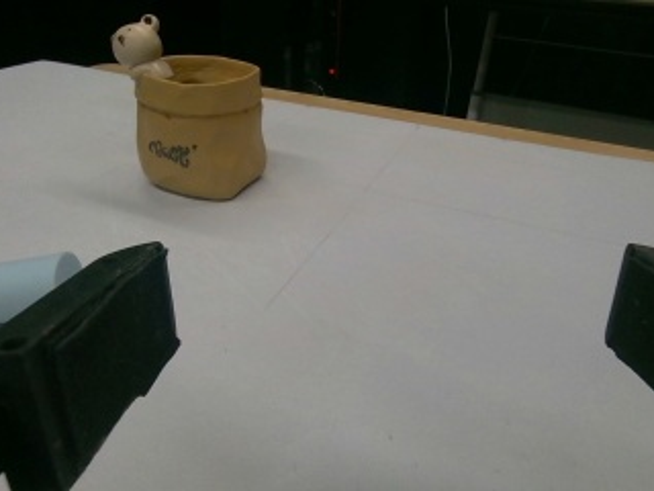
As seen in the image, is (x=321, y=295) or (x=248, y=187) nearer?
(x=321, y=295)

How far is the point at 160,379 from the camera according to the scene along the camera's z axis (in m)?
0.180

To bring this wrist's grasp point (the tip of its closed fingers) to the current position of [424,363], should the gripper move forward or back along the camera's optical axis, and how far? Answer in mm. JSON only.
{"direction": "forward", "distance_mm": 73}

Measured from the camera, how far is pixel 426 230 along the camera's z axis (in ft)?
0.886

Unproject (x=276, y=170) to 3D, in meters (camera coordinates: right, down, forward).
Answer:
(-0.037, -0.056, 0.338)

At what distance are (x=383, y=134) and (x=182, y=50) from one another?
1303 millimetres

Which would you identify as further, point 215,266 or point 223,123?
point 223,123

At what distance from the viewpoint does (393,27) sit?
1.606 meters

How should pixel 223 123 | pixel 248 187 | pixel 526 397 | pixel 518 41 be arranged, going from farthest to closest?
pixel 518 41 > pixel 248 187 > pixel 223 123 > pixel 526 397

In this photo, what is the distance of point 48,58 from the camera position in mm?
1259

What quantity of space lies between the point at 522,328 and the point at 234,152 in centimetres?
19.7

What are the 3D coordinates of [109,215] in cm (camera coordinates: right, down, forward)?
(-13.4, -1.8, 28.3)

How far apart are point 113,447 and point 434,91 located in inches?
66.28

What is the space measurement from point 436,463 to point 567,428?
5.3 cm

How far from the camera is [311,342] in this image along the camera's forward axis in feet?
0.642

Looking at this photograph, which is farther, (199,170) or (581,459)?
(199,170)

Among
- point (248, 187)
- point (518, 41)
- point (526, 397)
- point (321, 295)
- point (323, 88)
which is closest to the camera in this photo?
point (526, 397)

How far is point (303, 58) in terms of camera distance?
6.146 feet

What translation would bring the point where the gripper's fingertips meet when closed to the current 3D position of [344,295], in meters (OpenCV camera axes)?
(-0.007, 0.018, 0.109)

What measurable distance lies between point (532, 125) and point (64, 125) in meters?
1.567

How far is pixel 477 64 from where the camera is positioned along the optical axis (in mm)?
1519

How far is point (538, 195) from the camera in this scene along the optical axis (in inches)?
12.07

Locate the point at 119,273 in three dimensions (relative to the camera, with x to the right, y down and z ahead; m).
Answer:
(-0.035, 0.005, 0.077)

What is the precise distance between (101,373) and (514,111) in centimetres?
174.7

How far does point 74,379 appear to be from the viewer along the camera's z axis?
2.47 inches

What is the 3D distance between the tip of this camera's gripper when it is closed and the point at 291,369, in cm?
9.0

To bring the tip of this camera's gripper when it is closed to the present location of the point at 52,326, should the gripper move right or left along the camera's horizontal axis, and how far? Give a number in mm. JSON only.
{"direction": "left", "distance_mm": 52}
